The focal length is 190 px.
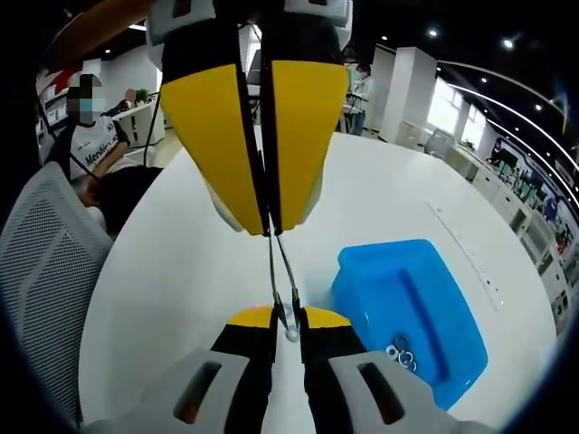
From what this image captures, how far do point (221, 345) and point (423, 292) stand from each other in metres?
0.21

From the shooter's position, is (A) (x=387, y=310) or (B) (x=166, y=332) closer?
(B) (x=166, y=332)

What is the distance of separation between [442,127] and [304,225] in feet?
17.23

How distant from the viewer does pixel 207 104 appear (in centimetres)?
3.6

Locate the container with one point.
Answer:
(433, 298)

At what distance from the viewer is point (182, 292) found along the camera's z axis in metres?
0.16

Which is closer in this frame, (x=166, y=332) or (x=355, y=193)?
(x=166, y=332)

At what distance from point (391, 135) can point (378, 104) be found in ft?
2.96

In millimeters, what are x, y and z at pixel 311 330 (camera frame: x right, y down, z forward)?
(9, 50, 78)

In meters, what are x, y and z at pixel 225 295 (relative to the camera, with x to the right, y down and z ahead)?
(-0.062, 0.070, 0.165)

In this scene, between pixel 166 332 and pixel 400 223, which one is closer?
pixel 166 332

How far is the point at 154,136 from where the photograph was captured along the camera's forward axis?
2.40 metres

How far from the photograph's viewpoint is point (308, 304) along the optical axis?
16.9cm

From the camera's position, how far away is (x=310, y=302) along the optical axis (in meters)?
0.17

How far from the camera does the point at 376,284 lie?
18.9cm

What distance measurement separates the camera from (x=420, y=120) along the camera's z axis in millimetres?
3065

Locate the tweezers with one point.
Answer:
[287,267]

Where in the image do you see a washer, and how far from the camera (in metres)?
(292, 333), 0.145 metres

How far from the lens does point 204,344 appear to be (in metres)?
0.12

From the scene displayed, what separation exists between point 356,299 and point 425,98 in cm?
475.8
